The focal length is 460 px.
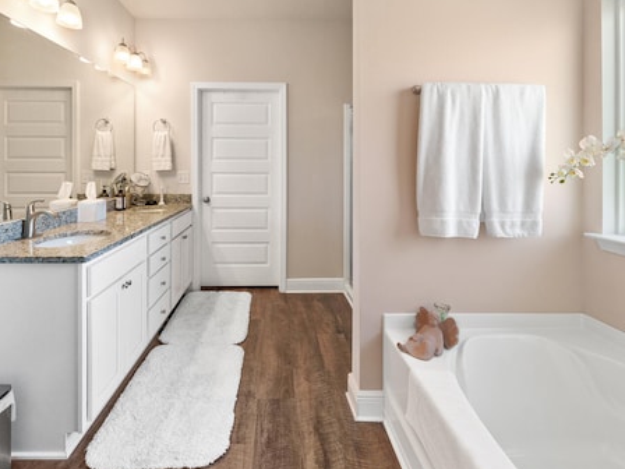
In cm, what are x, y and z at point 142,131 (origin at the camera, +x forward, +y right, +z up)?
(431, -163, 98)

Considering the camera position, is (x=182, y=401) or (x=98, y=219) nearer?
(x=182, y=401)

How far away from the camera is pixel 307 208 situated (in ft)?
14.9

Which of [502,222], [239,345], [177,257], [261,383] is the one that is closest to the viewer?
[502,222]

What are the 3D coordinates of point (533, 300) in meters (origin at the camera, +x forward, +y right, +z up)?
(2.19, 1.02, -0.30)

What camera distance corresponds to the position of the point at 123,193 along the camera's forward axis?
3.84 m

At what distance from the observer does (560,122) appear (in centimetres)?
214

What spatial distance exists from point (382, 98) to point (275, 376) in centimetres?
160

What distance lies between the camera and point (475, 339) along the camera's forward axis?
198cm

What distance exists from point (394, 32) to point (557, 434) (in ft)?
5.77

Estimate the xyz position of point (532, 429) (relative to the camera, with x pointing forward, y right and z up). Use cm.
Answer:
(184, 84, -75)

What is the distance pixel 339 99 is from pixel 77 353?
11.3ft

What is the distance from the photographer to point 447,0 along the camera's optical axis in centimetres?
206

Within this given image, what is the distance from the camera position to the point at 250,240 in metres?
4.59

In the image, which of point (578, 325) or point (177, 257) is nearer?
point (578, 325)

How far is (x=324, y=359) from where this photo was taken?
2868 mm

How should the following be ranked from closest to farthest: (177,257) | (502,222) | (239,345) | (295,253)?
(502,222)
(239,345)
(177,257)
(295,253)

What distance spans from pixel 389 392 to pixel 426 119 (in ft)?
3.92

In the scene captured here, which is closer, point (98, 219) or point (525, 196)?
point (525, 196)

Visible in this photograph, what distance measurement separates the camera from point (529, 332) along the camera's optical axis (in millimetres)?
2089

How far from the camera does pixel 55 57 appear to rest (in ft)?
8.78

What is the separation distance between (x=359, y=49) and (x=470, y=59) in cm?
50

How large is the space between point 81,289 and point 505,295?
6.06ft
